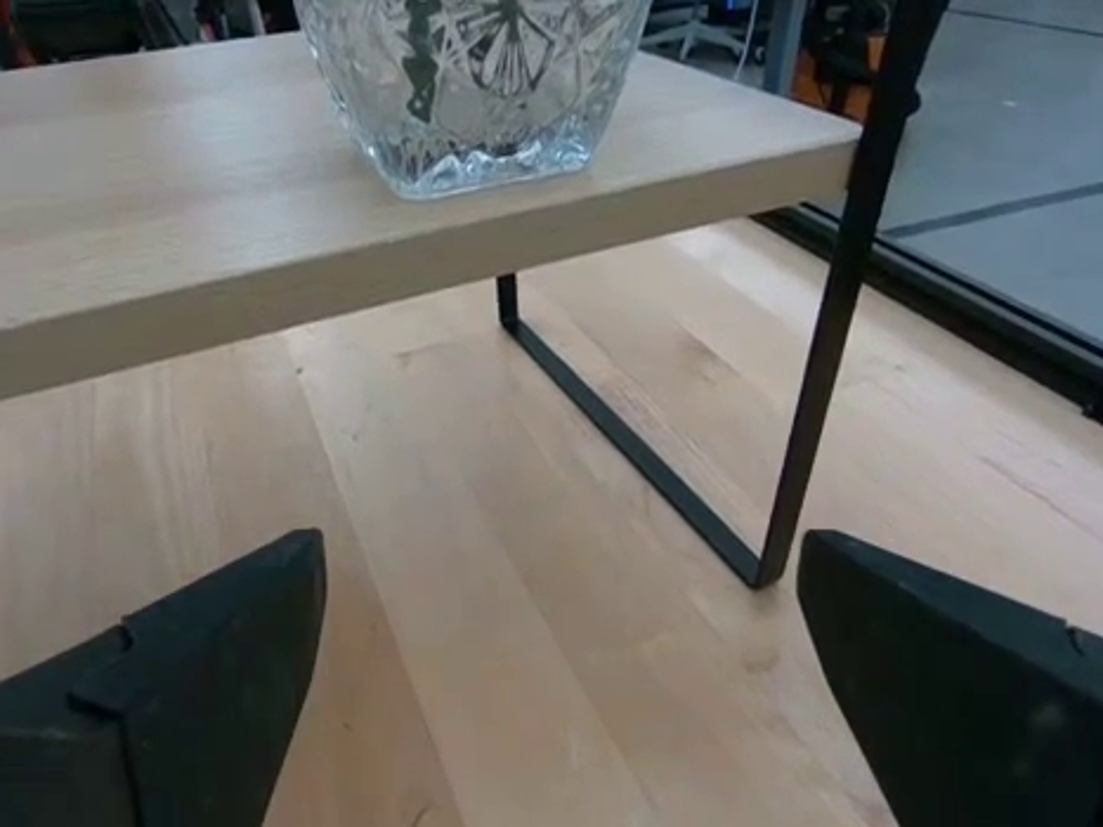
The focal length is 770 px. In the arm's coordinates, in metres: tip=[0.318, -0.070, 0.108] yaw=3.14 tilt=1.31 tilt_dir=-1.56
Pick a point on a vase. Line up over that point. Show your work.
Vase: pixel (473, 81)
Spot straight below the gripper: below the picture
Error right in the picture ≈ -0.009 m
Error up in the picture ≈ 0.064 m
Picture right, in the arm's axes = (cos(yaw), sin(yaw)) = (cos(3.14), sin(3.14)) = (-1.000, 0.002)
Picture up, in the arm's axes = (-sin(yaw), cos(yaw)) = (-0.002, -1.000)
Move = error right * picture right + error up * picture up = -0.009 * (-1.000, 0.002) + 0.064 * (-0.002, -1.000) = (0.009, -0.064) m
Target = tip + move = (0.318, -0.070) + (0.009, -0.064) = (0.327, -0.134) m
Length of the move = sqrt(0.009^2 + (-0.064)^2) = 0.065 m
Already lined up (within 0.02 m)? 0.065 >= 0.02, so no
